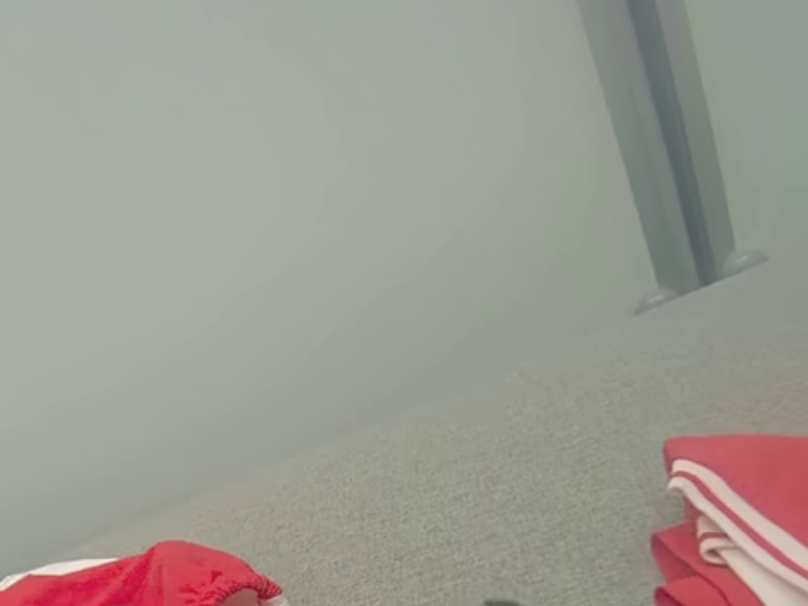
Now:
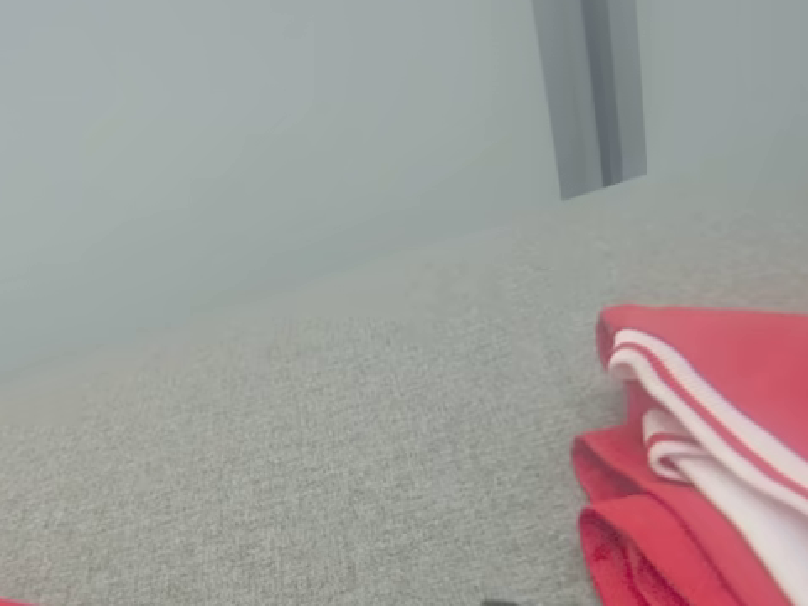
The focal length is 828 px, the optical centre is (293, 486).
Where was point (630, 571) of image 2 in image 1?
out of view
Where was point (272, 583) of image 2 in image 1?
out of view
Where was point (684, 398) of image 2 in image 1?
[722, 509]
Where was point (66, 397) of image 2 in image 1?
[260, 507]
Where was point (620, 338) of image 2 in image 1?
[676, 466]
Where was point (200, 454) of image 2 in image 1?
[374, 551]
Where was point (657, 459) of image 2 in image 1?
[706, 550]
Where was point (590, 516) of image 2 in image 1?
[661, 592]
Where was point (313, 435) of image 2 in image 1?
[459, 534]
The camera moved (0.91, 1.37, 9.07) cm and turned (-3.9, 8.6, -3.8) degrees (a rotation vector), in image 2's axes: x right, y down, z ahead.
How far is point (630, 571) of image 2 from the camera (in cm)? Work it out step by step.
In image 1: out of view, so can't triangulate
Depth by eye ≈ 15.7 cm
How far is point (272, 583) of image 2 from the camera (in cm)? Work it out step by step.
In image 1: out of view, so can't triangulate
Depth by eye ≈ 19.7 cm
